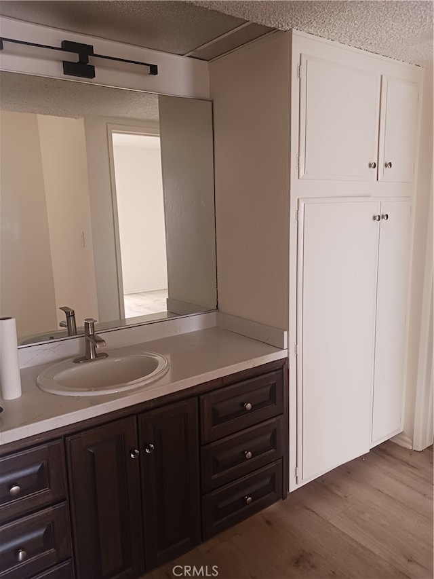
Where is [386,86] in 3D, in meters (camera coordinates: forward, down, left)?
(2.16, -0.97, -0.81)

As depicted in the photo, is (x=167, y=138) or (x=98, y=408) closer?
(x=98, y=408)

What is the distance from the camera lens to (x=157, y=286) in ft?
7.39

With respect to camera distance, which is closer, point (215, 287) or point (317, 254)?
point (317, 254)

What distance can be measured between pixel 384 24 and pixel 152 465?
1.90 metres

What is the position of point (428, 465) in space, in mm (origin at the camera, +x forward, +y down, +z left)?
(2475, 966, -1161)

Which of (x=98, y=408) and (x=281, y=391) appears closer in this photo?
(x=98, y=408)

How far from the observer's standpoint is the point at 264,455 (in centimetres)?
203

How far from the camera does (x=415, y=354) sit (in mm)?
2566

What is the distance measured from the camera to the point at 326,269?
6.80 feet

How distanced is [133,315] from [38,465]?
874mm

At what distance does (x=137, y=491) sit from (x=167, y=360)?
0.51 meters

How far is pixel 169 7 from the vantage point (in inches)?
64.1

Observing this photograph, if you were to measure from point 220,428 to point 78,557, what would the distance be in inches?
26.5

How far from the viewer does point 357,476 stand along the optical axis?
7.82 ft

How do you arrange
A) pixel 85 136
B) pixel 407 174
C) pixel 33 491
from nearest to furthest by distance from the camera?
1. pixel 33 491
2. pixel 85 136
3. pixel 407 174

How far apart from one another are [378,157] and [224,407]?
1393 mm

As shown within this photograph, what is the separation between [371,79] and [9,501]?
2.22 meters

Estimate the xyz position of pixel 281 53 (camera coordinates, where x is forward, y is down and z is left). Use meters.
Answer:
(1.83, -0.95, -0.26)

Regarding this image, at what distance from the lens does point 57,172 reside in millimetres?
1865

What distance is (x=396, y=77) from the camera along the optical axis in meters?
2.20

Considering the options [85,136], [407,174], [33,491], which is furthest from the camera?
[407,174]

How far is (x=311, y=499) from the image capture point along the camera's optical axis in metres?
2.20
